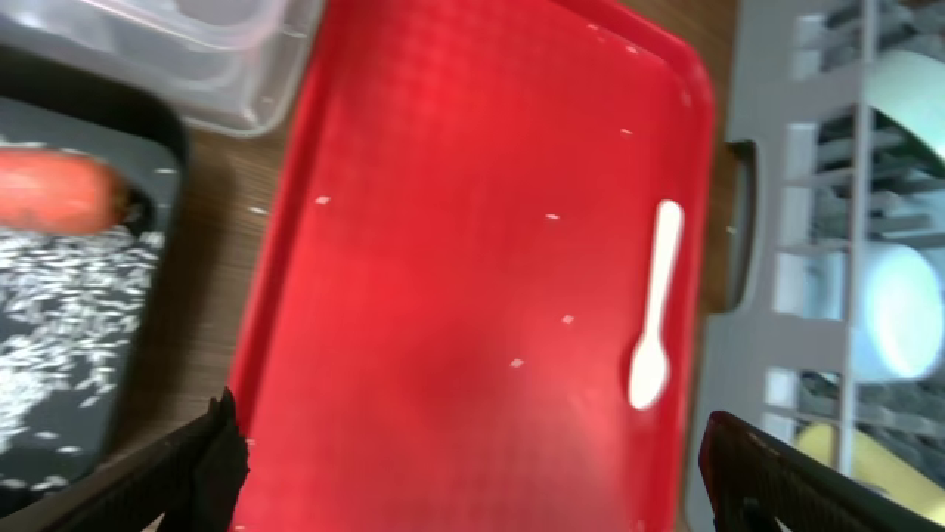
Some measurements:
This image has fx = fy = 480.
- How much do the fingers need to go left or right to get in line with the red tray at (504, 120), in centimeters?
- 2.1 cm right.
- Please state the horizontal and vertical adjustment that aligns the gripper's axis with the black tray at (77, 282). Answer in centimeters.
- 18.2 cm left / 3.0 cm down.
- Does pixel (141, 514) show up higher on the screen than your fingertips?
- No.
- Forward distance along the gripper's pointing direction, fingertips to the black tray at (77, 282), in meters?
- 0.122 m.
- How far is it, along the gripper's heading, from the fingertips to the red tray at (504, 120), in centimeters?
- 26.0 cm.
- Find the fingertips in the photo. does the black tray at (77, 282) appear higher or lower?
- Higher.
